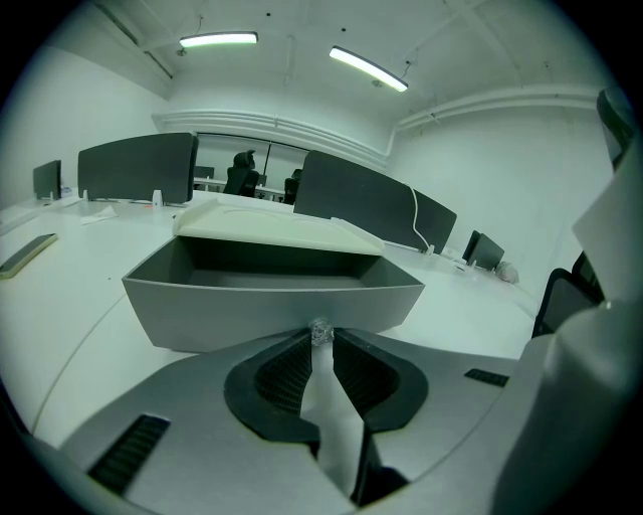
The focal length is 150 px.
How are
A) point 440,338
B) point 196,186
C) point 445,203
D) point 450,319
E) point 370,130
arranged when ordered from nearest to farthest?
point 440,338
point 450,319
point 445,203
point 196,186
point 370,130

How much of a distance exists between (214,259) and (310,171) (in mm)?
382

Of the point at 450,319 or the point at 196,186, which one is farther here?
the point at 196,186

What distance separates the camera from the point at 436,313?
211 mm

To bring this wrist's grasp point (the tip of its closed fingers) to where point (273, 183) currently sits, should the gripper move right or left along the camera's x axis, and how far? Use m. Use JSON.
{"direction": "left", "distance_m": 1.015}

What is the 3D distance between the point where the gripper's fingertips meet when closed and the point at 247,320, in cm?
6.2

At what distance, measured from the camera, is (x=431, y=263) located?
538mm

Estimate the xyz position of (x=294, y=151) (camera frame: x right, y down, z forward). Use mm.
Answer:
(-547, -2216, 2834)

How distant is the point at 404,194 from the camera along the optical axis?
0.51m

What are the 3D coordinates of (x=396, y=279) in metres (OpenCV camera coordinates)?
(0.090, 0.028, 0.167)

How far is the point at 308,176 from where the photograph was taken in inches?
16.99

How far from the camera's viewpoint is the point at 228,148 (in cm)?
246.5

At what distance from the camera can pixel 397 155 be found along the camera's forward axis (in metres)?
2.66

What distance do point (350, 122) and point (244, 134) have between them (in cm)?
211.5

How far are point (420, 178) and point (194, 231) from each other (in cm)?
302.7

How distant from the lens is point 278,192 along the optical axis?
2.61m

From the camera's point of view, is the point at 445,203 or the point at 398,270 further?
the point at 445,203

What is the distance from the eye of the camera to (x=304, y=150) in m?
2.87

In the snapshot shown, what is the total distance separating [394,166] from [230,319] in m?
3.65

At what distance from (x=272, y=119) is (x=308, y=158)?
2701mm

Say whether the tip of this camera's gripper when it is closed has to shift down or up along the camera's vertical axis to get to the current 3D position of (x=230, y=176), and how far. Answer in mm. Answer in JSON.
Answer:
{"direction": "up", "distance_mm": 866}

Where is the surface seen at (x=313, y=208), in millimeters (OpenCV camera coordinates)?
(-22, -153, 482)

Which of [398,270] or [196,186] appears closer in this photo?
[398,270]

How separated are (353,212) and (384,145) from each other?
3380 mm

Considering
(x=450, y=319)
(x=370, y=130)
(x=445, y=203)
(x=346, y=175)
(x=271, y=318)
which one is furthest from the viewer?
(x=370, y=130)

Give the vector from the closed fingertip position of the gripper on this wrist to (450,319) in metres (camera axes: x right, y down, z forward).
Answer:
(0.215, 0.057, 0.091)

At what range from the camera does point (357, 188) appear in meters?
0.47
